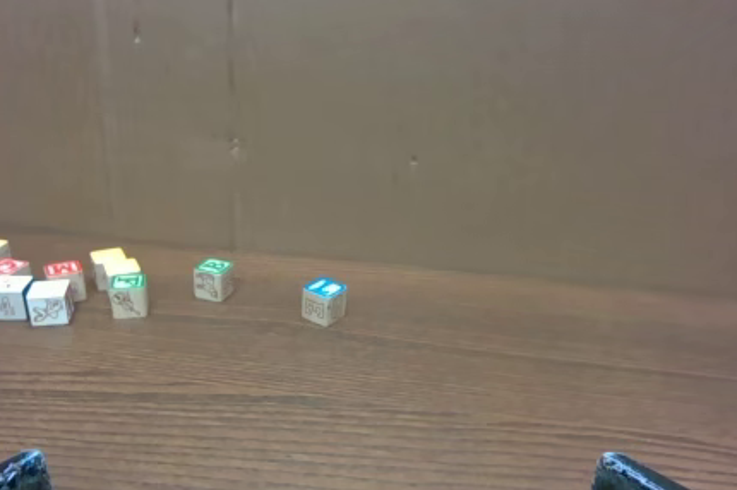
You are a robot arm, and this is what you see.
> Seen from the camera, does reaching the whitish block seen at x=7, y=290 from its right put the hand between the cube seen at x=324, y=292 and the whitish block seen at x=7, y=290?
Yes.
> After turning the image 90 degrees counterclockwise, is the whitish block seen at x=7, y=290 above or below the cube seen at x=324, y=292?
Below.
